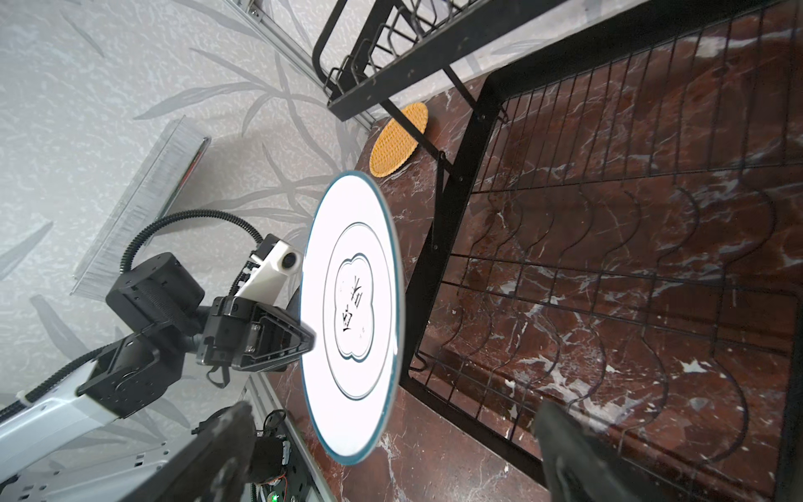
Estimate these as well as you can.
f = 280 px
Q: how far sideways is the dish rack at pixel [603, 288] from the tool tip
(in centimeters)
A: 19.9 right
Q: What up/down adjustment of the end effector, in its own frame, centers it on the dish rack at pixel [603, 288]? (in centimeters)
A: 6.0 down
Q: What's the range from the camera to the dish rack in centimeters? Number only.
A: 26.8
